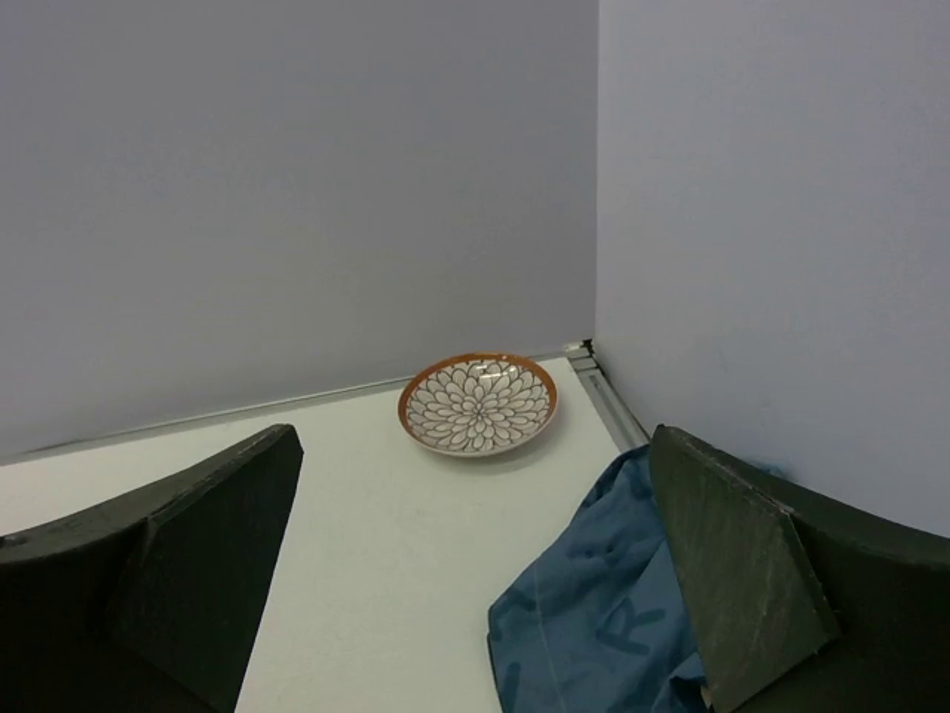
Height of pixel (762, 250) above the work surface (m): 0.284
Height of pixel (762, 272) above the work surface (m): 0.267
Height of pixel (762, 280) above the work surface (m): 0.261
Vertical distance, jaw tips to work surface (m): 0.390
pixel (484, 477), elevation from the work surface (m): 0.000
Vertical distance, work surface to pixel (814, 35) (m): 0.436
